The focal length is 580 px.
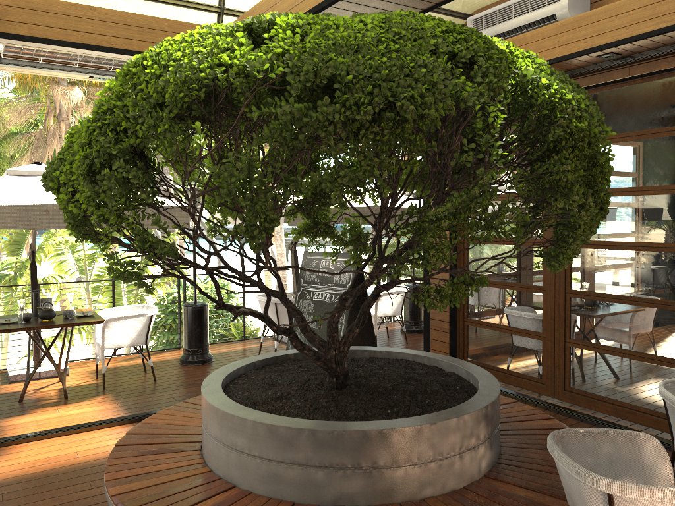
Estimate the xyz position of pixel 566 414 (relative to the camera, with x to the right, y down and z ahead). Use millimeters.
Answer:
(1985, 1493, 5065)

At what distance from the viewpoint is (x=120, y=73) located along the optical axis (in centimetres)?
224

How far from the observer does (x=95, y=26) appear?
13.9 feet

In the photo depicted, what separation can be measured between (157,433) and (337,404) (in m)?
1.16

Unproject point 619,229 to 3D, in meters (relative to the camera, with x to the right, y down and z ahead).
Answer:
(2.36, -0.10, 4.90)

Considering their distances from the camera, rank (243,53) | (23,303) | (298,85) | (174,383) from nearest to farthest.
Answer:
(298,85)
(243,53)
(23,303)
(174,383)

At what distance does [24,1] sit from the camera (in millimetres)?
3994

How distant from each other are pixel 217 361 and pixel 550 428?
4668mm

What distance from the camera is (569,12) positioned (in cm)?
476

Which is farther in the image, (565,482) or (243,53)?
(565,482)

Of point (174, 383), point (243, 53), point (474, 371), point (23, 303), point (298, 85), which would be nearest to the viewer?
point (298, 85)

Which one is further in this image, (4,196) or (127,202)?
(4,196)

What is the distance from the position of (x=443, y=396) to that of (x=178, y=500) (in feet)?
4.47

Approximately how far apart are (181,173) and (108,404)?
9.36 ft

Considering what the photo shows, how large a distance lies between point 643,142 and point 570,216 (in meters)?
2.97

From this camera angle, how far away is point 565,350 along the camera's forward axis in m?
5.37

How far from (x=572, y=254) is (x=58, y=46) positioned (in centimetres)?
374

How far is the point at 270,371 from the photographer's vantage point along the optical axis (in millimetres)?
3475

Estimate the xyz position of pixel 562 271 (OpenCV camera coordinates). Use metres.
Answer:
(2.06, 0.27, 5.35)

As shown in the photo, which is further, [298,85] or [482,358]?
[482,358]

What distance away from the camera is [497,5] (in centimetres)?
576

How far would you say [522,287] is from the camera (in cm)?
578

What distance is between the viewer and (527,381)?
226 inches
